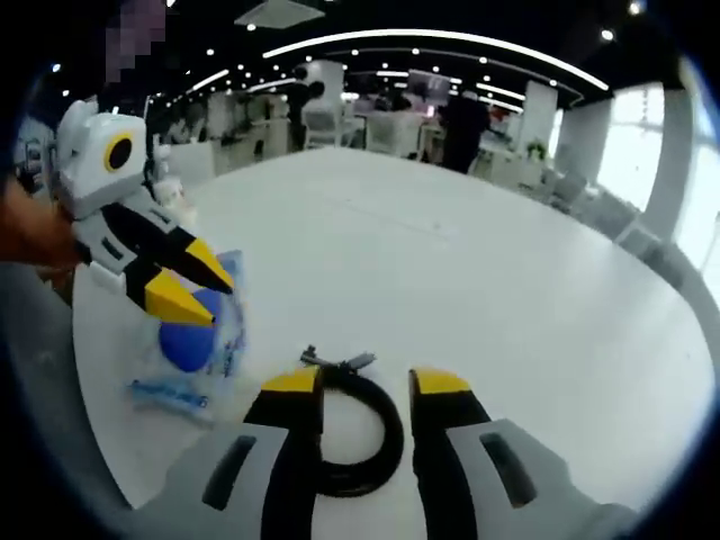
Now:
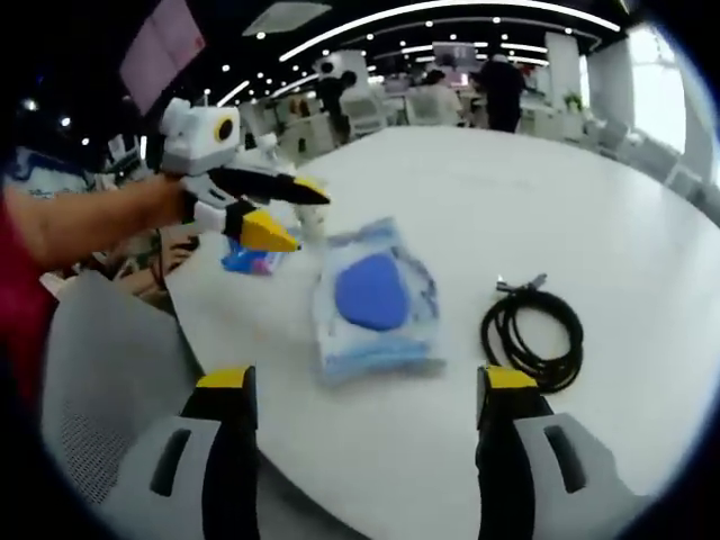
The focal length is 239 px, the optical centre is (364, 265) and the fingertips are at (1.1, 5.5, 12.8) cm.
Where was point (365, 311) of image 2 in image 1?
[175, 346]
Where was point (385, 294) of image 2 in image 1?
[200, 334]
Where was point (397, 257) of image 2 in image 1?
[228, 296]
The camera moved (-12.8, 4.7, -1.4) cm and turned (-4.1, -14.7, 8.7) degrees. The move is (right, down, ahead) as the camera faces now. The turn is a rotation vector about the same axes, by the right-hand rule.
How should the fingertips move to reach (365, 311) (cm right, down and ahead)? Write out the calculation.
In image 1: (175, 346)
Lens distortion: too large to triangulate
Depth by eye ≈ 23.8 cm
Right of the camera = (x − centre x) × depth ÷ focal length = (365 − 364) × 23.8 ÷ 239 = 0.1 cm
Down from the camera = (y − centre y) × depth ÷ focal length = (311 − 265) × 23.8 ÷ 239 = 4.6 cm
From the fingertips = (right, down, depth) − fingertips = (0.1, 4.6, 23.8) − (1.1, 5.5, 12.8) = (-1.0, -0.9, 11.0) cm
Would closing now pinch that exact spot? no
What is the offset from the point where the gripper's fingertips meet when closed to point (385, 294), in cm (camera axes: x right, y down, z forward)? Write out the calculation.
In image 1: (200, 334)
Lens distortion: too large to triangulate
Depth by eye ≈ 24.9 cm
Right of the camera = (x − centre x) × depth ÷ focal length = (385 − 364) × 24.9 ÷ 239 = 2.2 cm
Down from the camera = (y − centre y) × depth ÷ focal length = (294 − 265) × 24.9 ÷ 239 = 3.0 cm
From the fingertips = (right, down, depth) − fingertips = (2.2, 3.0, 24.9) − (1.1, 5.5, 12.8) = (1.1, -2.5, 12.1) cm
Would closing now pinch that exact spot? no
